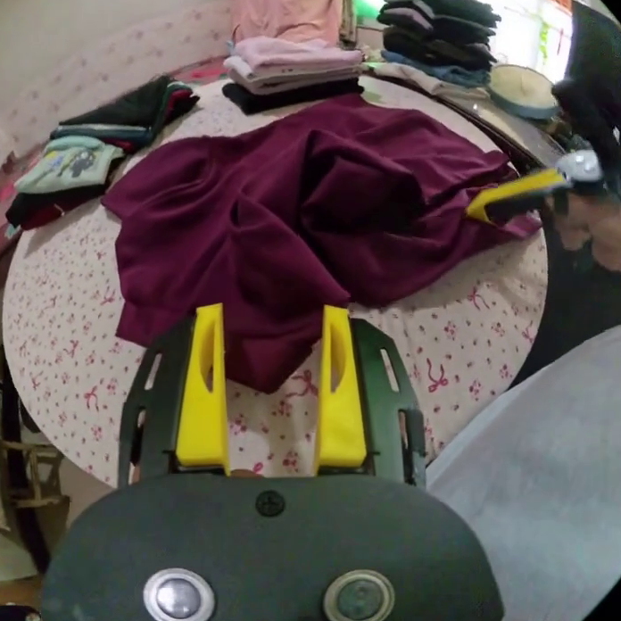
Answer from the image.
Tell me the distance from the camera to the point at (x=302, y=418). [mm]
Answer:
230mm
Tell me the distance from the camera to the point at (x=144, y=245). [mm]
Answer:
304mm
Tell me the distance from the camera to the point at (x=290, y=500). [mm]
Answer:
46mm
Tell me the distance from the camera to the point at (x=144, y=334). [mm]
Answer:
253mm
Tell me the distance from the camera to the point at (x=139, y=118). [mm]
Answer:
436mm
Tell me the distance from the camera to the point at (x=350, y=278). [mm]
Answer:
272mm
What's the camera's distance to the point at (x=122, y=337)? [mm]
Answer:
255mm
